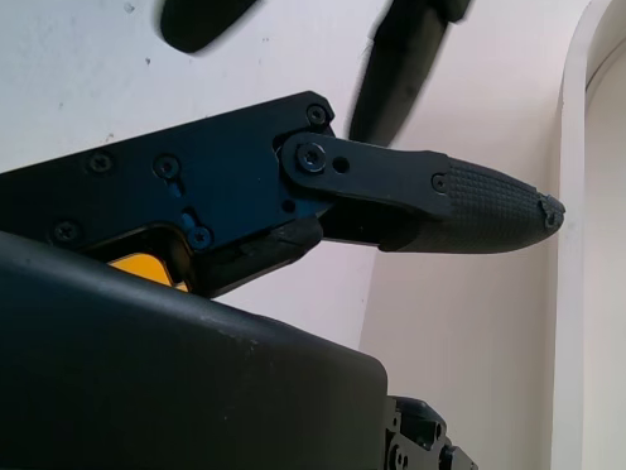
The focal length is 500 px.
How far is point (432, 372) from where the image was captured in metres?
0.631

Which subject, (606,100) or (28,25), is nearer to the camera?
(28,25)

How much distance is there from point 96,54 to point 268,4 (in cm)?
15.1

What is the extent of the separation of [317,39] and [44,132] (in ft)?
0.838

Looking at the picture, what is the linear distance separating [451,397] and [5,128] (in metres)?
0.574

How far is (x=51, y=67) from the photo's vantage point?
18.8cm

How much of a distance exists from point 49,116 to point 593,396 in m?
0.615

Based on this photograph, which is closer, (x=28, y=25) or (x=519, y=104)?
(x=28, y=25)

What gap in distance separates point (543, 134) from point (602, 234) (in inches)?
6.30

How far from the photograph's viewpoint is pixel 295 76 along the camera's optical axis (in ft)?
1.189

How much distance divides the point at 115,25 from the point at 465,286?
0.541 m

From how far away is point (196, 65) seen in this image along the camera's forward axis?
262 mm

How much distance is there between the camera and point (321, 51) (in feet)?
1.312

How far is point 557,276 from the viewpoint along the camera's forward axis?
522 millimetres

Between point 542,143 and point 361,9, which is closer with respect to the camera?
point 361,9

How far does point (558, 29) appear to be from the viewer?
705 millimetres

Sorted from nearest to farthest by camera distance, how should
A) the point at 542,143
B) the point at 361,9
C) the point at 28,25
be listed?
the point at 28,25 < the point at 361,9 < the point at 542,143

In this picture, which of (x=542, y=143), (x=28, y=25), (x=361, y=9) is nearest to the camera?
(x=28, y=25)

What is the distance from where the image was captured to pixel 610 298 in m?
0.588

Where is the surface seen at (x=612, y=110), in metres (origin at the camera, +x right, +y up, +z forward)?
(0.421, 0.175, 0.667)

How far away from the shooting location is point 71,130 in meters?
0.197

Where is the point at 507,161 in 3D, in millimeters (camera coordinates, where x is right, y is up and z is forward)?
(272, 103, 676)

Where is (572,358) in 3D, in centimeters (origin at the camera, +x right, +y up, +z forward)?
(26.3, -12.5, 48.3)
